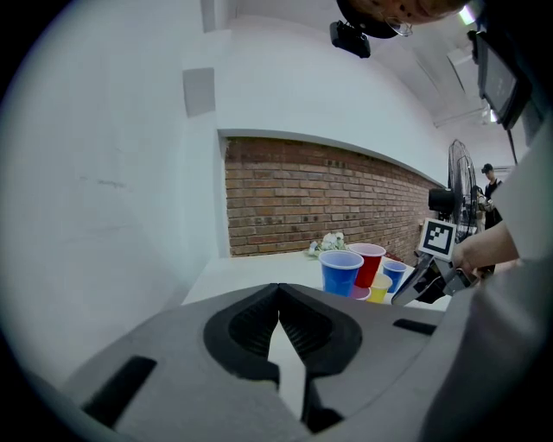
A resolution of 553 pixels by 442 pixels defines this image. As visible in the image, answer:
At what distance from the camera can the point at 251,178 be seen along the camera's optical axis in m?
0.78

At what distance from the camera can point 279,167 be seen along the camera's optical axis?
31.92 inches

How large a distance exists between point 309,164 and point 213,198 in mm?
666

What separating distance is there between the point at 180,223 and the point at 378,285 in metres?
0.71

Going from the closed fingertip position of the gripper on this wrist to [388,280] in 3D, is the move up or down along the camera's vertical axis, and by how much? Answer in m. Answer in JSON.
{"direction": "down", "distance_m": 0.083}

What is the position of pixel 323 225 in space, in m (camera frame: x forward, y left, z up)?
(0.921, -0.339, -0.037)

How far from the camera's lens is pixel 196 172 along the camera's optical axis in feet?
1.71

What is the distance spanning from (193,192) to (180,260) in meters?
0.30

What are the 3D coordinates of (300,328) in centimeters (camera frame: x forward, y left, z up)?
(6.9, -1.5, -7.0)

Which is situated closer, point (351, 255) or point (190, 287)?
point (351, 255)

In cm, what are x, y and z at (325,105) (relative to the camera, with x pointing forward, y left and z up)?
(66.7, -31.8, 76.2)

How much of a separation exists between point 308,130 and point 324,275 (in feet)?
2.60

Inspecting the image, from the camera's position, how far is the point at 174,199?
1.466 feet

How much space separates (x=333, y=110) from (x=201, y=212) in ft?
3.35

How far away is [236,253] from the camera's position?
79.2 cm

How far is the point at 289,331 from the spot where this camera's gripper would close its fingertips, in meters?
0.04

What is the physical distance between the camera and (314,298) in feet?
0.24

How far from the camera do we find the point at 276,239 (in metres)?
0.85

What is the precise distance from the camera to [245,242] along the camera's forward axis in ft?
2.63

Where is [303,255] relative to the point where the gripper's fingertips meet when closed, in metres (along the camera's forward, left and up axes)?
(0.504, -0.121, -0.114)

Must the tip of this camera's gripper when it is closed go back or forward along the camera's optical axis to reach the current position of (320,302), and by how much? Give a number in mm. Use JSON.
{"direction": "back", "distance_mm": 44}

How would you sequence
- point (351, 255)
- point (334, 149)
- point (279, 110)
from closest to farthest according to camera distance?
1. point (351, 255)
2. point (279, 110)
3. point (334, 149)

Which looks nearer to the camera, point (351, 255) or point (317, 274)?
point (351, 255)

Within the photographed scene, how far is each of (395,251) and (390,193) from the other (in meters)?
0.68

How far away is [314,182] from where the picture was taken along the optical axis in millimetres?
878

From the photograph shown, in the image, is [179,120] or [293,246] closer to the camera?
[179,120]

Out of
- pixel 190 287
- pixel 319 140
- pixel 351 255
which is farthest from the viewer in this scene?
pixel 319 140
